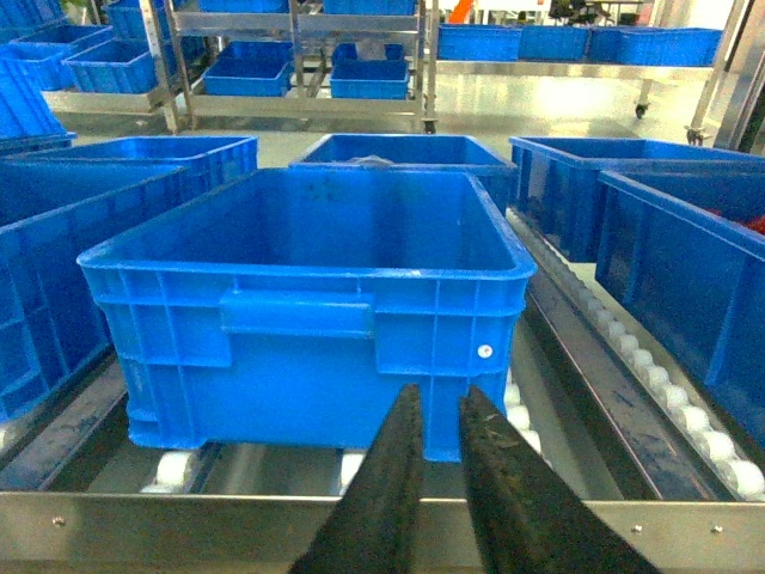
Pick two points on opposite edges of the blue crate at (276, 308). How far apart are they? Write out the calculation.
Real size: about 29.8 cm
Endpoints: (95, 302), (518, 318)
Apparent size = sqrt((518 - 95)^2 + (318 - 302)^2) = 423 px
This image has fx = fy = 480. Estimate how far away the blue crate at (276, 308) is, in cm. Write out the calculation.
Distance from the camera = focal length * real size / apparent size = 480 * 29.8 / 423 = 33.8 cm
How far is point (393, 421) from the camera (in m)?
0.086
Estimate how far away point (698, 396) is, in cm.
51.7
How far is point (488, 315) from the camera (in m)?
0.319
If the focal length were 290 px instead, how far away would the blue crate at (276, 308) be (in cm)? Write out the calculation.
Distance from the camera = focal length * real size / apparent size = 290 * 29.8 / 423 = 20.4 cm
